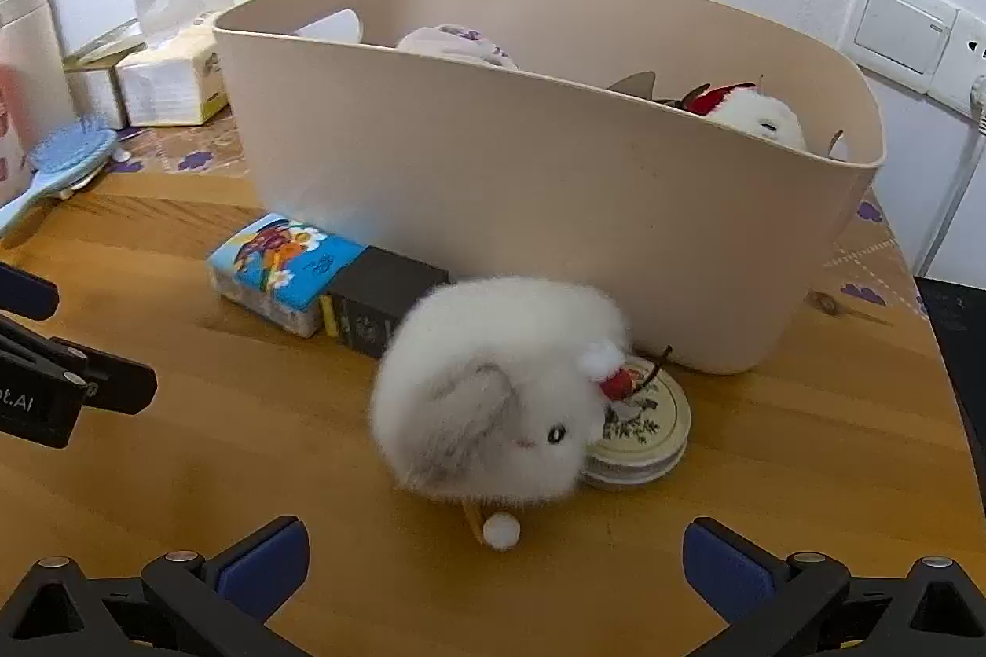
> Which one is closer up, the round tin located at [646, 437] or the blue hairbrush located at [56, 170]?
The round tin.
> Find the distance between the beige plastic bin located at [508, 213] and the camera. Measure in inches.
8.2 inches.
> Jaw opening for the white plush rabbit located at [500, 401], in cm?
7.0 centimeters.
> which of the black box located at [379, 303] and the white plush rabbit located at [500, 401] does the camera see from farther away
The black box.
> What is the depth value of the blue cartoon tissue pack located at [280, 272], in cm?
24.2 centimeters.
